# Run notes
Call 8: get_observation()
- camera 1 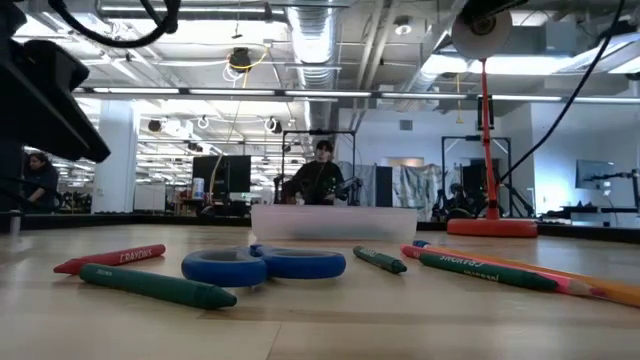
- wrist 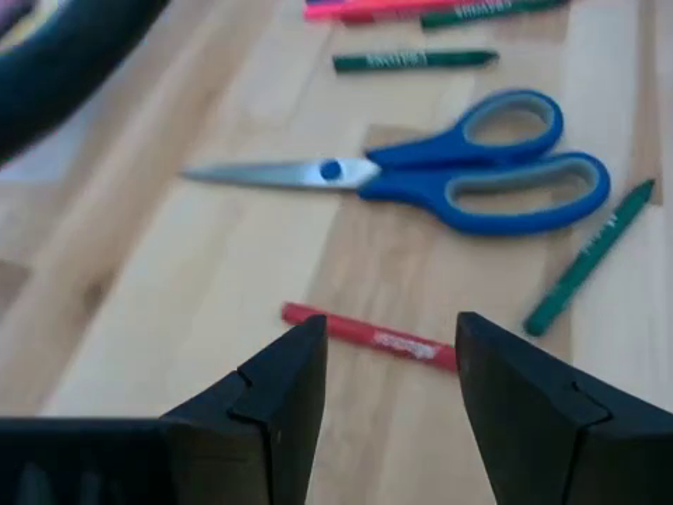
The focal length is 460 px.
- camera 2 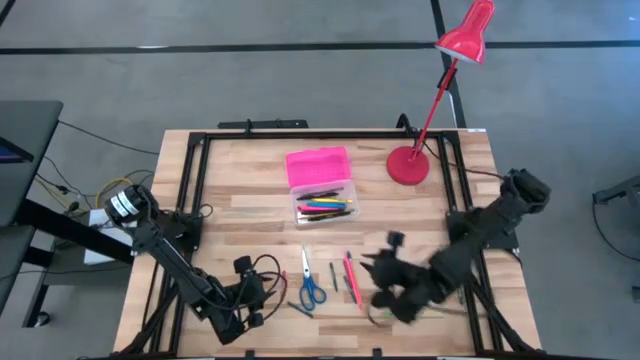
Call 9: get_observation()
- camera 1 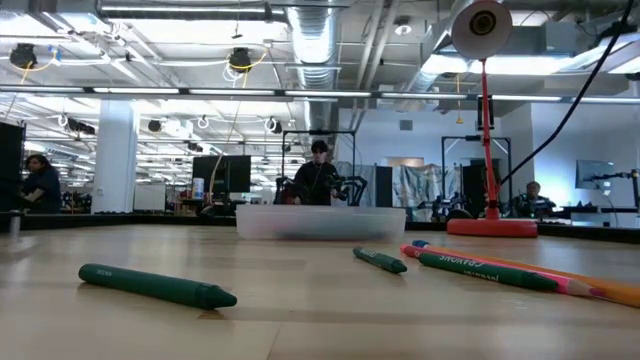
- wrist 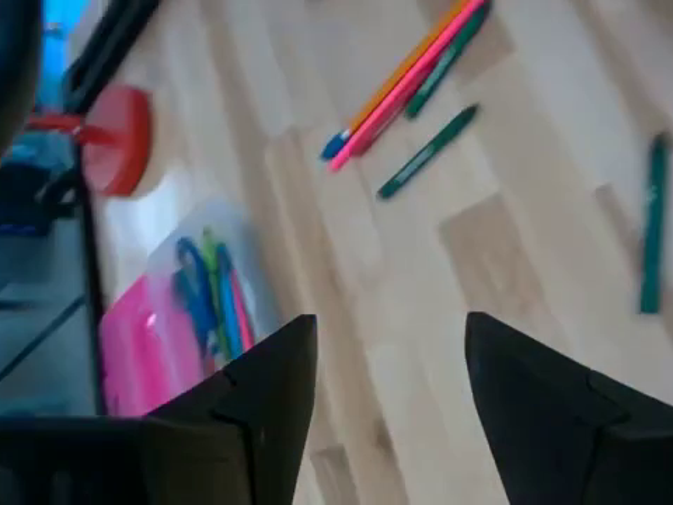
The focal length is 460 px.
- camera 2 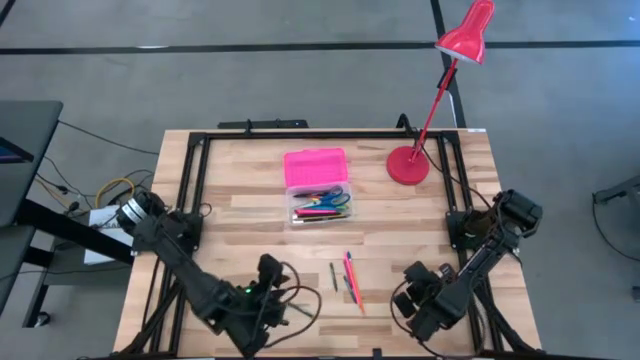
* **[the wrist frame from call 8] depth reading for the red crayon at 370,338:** 6.7 inches
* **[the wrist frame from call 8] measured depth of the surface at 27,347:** 7.7 inches
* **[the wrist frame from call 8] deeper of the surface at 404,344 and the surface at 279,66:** the surface at 279,66
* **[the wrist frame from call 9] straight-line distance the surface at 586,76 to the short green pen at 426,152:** 3.9 inches
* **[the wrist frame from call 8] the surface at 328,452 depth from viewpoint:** 6.1 inches
